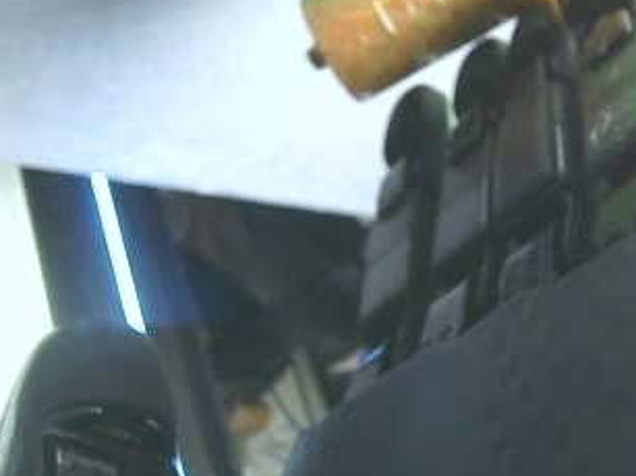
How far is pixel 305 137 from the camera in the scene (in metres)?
0.34

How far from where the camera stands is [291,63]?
0.934ft

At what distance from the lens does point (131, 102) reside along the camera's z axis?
0.28 m

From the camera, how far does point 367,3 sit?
0.482 ft

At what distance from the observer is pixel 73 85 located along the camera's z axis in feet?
0.84

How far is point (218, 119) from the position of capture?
30.3 cm

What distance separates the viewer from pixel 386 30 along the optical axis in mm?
148
